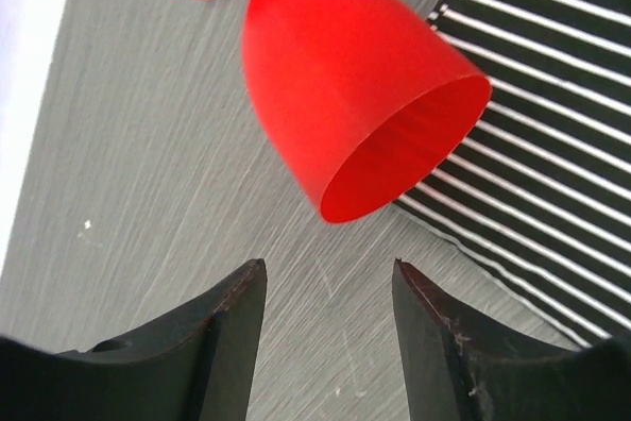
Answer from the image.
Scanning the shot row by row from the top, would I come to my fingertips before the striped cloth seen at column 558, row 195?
No.
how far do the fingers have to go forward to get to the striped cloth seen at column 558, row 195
1.7in along the approach axis.
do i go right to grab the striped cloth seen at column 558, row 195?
yes
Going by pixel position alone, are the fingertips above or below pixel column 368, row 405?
In the photo, the fingertips are above pixel column 368, row 405.
